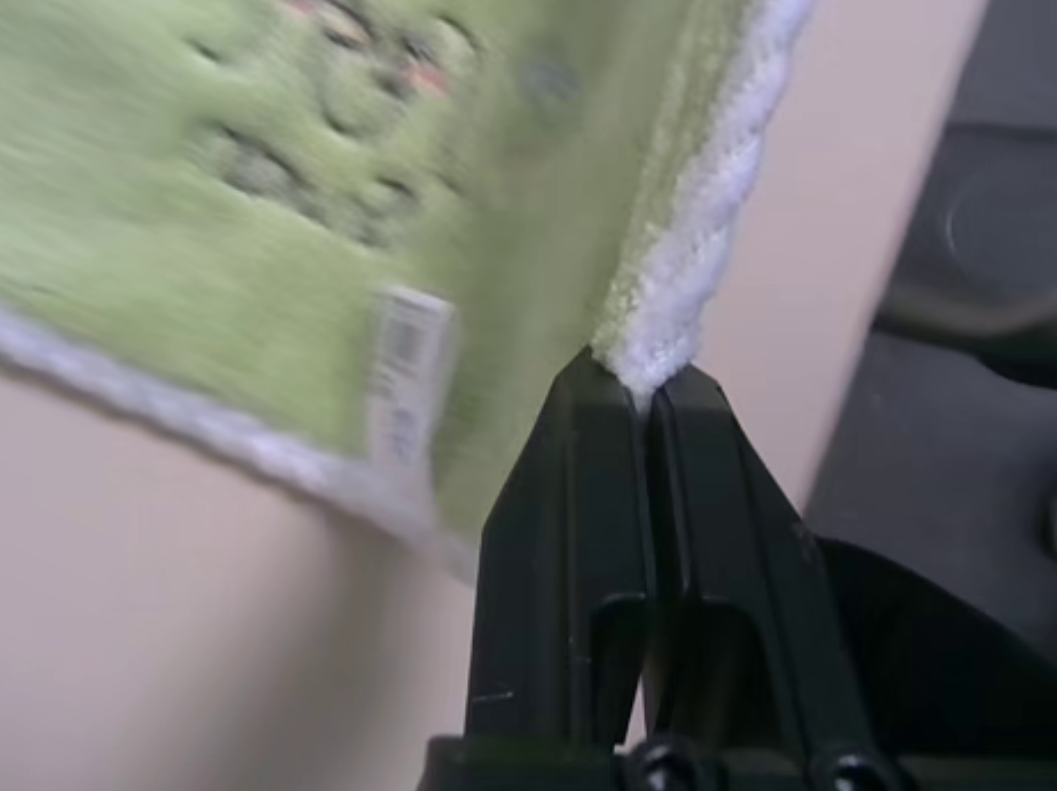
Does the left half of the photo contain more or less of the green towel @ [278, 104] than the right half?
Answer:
More
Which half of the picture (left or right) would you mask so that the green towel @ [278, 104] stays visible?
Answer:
Right
